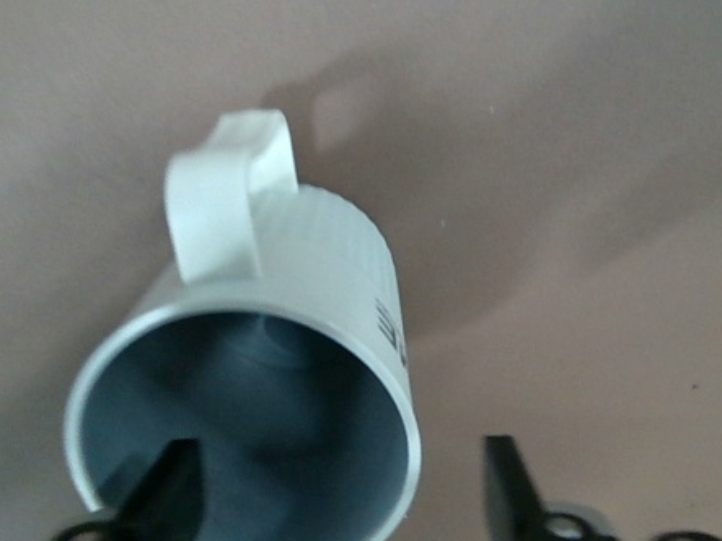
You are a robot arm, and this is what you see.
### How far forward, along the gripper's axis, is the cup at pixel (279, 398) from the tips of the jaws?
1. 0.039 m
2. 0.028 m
1

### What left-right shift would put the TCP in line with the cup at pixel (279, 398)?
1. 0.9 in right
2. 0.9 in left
2

